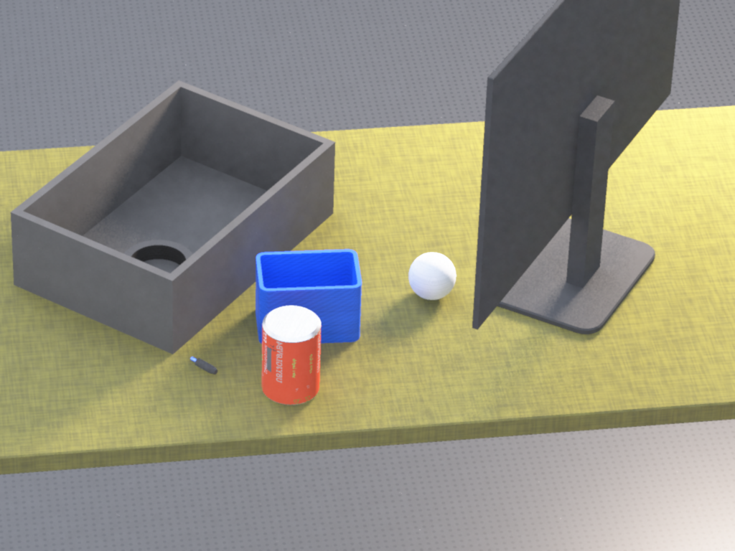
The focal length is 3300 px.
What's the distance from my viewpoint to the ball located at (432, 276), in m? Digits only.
4.35

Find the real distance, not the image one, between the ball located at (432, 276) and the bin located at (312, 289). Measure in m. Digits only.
0.18

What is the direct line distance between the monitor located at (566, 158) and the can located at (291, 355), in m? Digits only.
0.45

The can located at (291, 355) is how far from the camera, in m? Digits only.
4.15

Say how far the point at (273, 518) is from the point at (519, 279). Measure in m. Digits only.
0.75

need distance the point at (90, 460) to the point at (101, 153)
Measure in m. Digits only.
0.50

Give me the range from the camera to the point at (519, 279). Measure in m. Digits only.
4.41

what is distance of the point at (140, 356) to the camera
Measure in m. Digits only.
4.27

